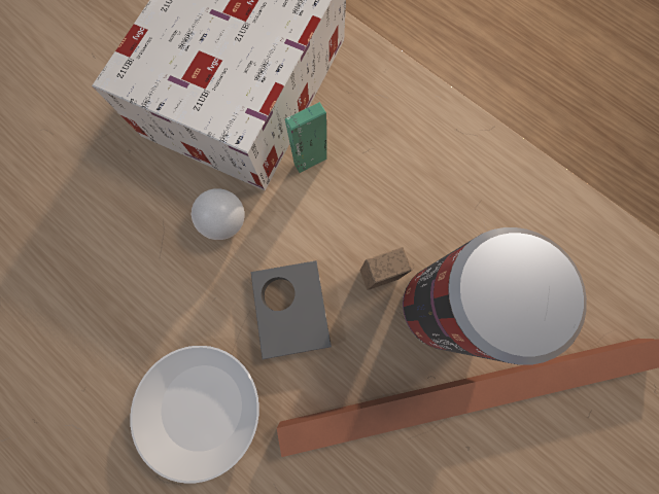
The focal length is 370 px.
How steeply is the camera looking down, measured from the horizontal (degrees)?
78°

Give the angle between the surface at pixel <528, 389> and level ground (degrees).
0°

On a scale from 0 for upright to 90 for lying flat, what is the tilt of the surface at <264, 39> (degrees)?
90°

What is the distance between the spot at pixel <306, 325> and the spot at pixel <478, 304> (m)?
0.138 m

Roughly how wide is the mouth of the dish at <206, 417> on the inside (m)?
0.088 m

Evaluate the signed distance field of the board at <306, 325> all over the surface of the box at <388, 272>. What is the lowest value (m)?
0.033 m

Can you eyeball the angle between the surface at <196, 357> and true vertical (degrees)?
46°

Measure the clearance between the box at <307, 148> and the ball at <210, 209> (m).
0.055 m

